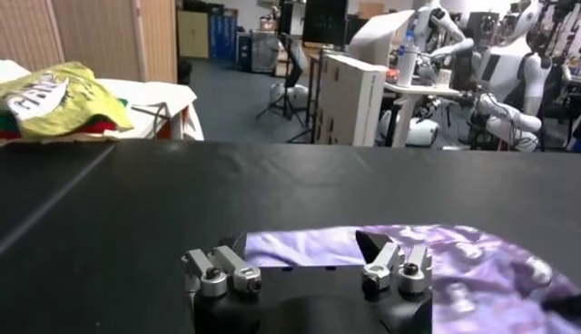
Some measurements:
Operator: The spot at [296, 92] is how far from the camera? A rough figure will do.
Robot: Maybe 379 centimeters.
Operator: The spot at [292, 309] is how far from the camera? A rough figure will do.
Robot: Maybe 14 centimeters.
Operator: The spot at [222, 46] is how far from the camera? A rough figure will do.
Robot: Maybe 745 centimeters.
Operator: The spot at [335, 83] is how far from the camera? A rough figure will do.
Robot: Maybe 174 centimeters.
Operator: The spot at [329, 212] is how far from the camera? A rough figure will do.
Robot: Maybe 46 centimeters.
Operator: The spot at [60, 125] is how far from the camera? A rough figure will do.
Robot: Maybe 60 centimeters.
